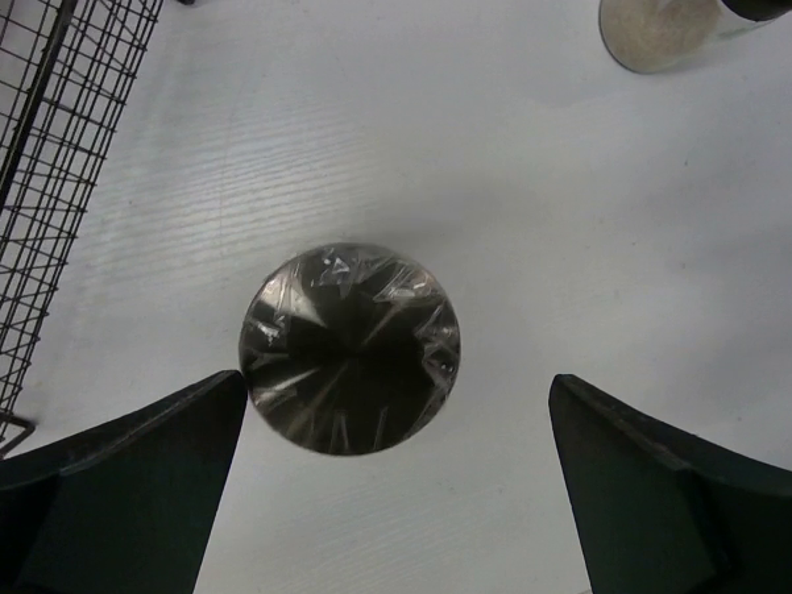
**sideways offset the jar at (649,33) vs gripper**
right by 13.1 centimetres

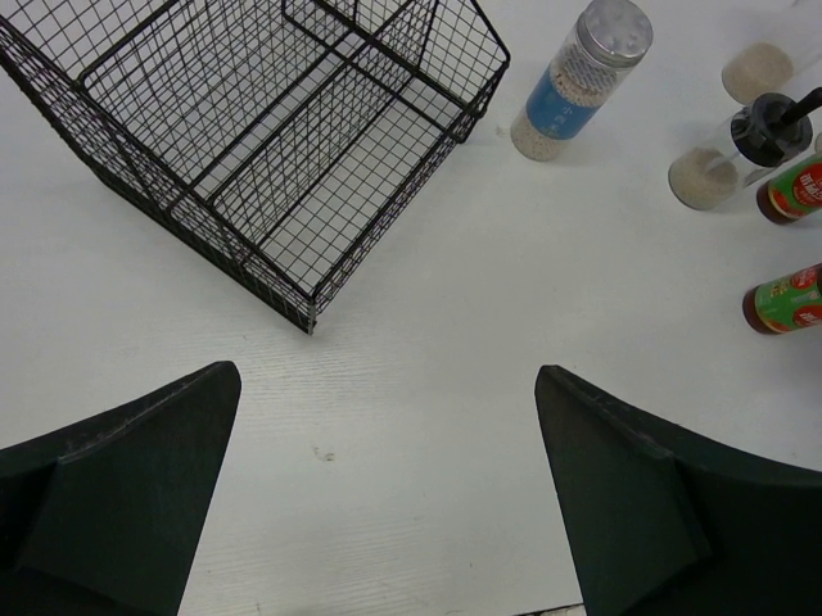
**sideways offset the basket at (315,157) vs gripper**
left by 7.9 centimetres

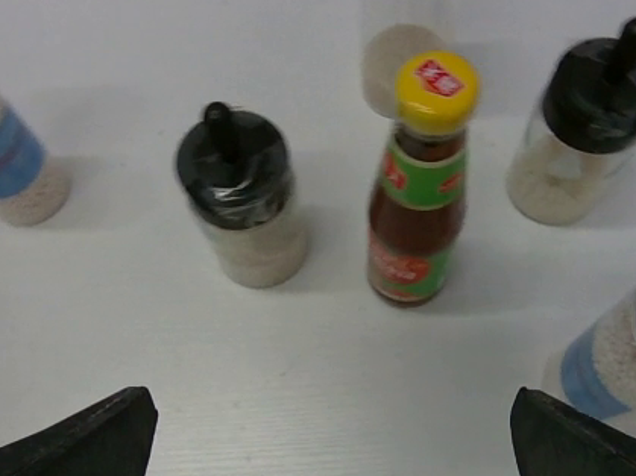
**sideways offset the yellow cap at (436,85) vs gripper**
right by 4.0 centimetres

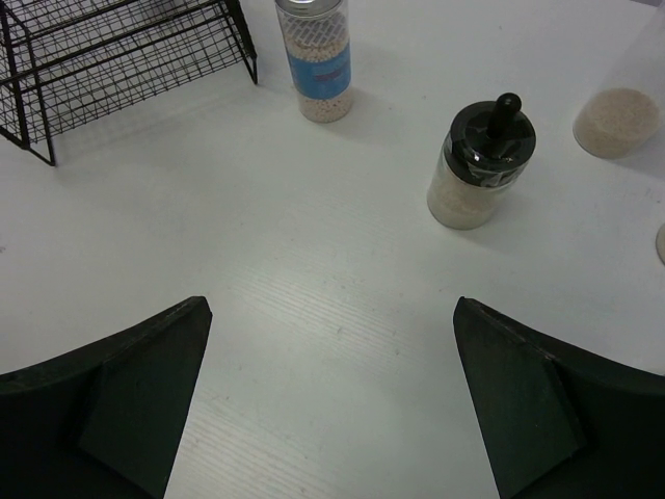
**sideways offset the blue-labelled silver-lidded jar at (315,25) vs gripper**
left by 1.3 centimetres

